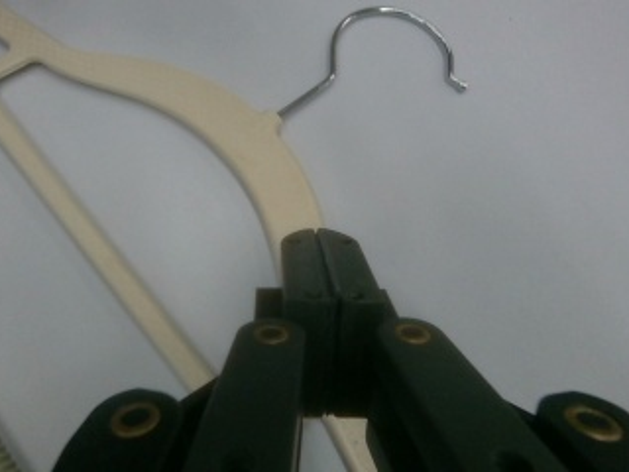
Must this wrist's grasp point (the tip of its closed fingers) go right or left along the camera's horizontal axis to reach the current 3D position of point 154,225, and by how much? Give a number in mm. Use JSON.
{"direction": "left", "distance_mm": 41}

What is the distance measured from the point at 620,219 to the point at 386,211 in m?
0.09

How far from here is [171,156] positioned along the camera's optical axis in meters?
0.12

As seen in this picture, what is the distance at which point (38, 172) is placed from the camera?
0.364 feet

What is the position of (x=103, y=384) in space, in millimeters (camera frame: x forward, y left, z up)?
(89, 46, -32)

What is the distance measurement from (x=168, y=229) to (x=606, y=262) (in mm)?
143

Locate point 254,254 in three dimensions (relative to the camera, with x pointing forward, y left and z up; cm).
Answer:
(11.3, 1.6, -0.5)

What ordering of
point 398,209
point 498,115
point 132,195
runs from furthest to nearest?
point 498,115
point 398,209
point 132,195

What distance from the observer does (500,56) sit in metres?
0.18

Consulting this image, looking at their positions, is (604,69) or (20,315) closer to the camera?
(20,315)

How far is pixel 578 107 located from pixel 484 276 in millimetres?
95

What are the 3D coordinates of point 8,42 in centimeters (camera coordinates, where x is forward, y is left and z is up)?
(13.6, 10.4, 6.6)

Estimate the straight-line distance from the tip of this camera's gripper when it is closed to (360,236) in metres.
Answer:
0.02

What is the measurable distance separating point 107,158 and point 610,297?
0.540 feet

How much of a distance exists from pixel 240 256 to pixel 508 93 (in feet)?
0.41

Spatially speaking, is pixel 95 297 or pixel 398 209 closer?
pixel 95 297

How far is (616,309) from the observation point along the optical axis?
14.6 cm

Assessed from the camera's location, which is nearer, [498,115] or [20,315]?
[20,315]

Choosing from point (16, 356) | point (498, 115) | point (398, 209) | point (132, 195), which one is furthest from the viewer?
point (498, 115)

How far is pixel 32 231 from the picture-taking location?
0.337ft

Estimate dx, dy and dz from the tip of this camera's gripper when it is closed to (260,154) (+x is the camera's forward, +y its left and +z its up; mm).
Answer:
(18, 15, 32)

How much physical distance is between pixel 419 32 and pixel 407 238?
0.316 ft

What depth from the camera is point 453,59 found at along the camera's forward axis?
0.17m

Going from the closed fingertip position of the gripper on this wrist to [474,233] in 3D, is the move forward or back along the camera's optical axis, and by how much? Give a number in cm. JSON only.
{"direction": "forward", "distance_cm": 3.5}

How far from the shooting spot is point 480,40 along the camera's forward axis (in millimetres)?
179

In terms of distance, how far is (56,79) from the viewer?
0.440ft

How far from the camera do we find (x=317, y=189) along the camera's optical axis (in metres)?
0.13
